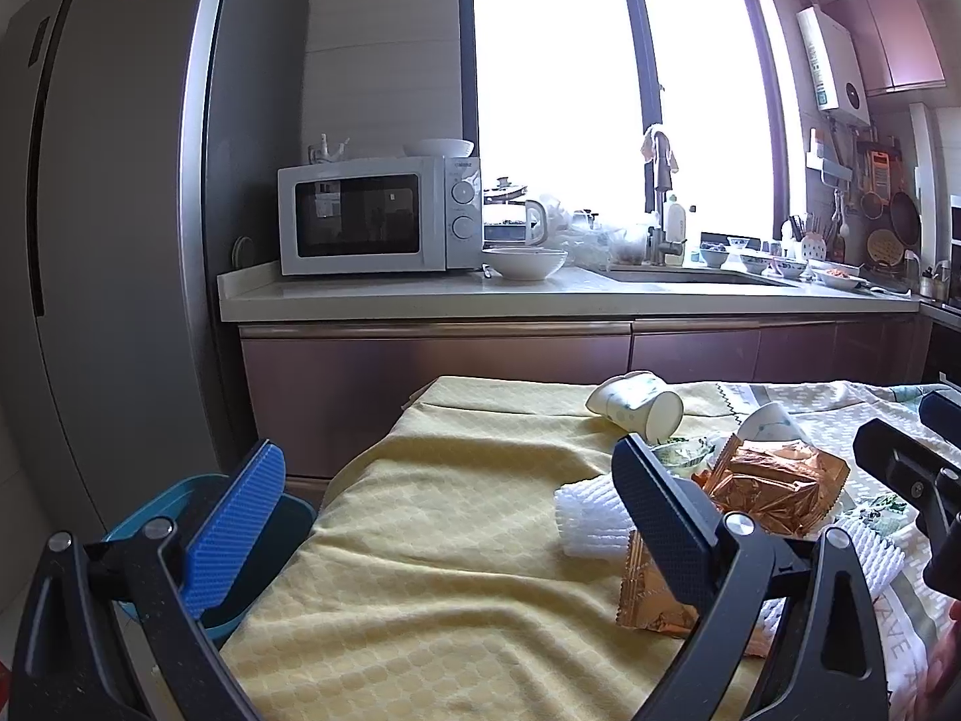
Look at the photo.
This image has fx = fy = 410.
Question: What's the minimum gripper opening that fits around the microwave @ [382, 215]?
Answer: 9.5 inches

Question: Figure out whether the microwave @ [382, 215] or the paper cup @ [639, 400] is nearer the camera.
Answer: the paper cup

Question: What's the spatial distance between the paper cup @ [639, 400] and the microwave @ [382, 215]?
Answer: 25.6 inches

